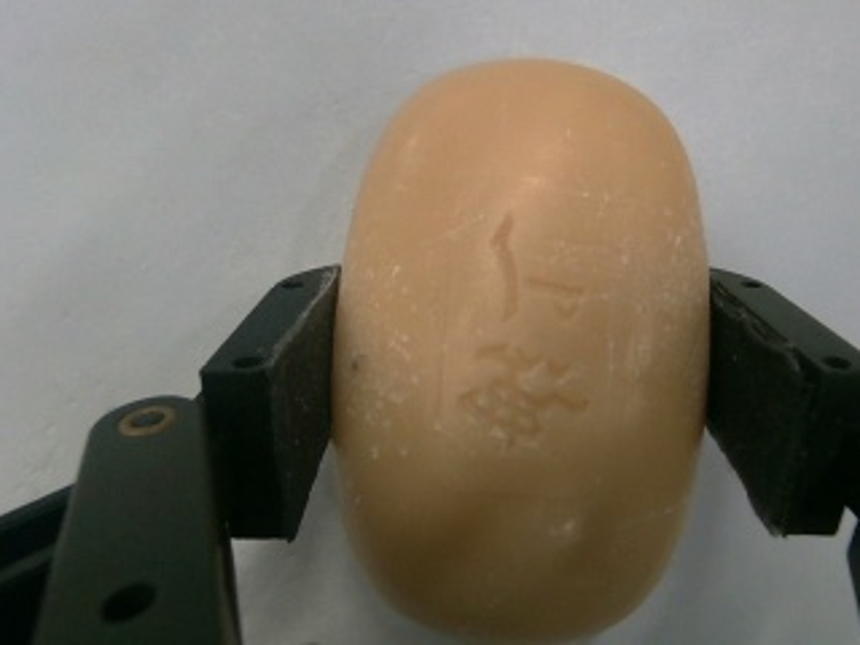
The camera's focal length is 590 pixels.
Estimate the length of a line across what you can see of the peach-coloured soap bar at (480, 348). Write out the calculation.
Actual size ≈ 5.2 cm
Edge pixels: (338, 341), (706, 360)
Size in pixels = √((706 - 338)² + (360 - 341)²) = 368 px
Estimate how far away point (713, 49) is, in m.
0.12
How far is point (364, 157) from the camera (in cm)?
11.2
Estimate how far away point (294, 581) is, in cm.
10.4
